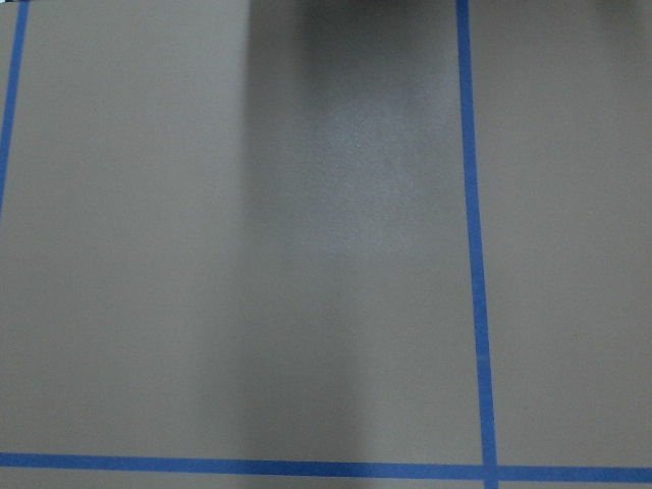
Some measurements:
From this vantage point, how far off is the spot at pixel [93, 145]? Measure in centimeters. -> 42.7 centimetres
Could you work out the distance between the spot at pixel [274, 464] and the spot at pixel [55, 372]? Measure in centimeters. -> 19.8 centimetres
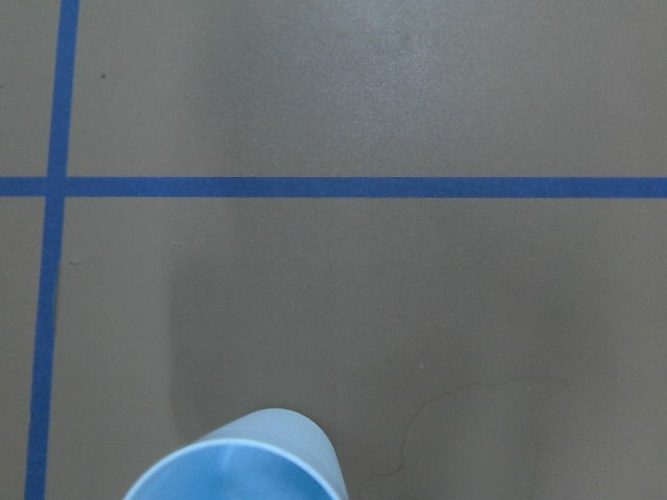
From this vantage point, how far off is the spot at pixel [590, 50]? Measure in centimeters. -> 23.4 centimetres
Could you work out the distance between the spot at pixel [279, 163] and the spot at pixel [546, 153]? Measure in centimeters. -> 12.8 centimetres
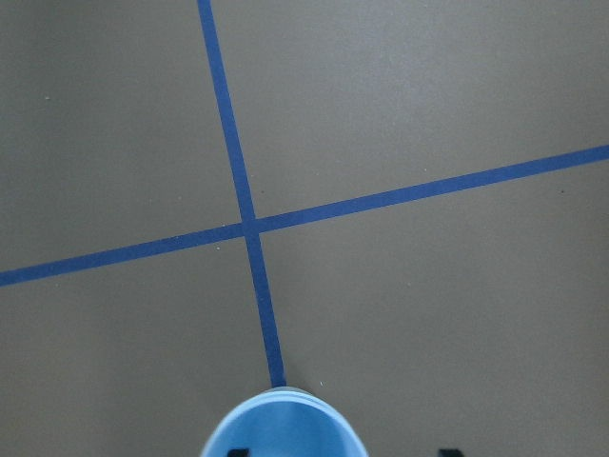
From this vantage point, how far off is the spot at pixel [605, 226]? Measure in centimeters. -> 30.0 centimetres
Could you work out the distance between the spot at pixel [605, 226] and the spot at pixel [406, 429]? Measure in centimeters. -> 19.3 centimetres
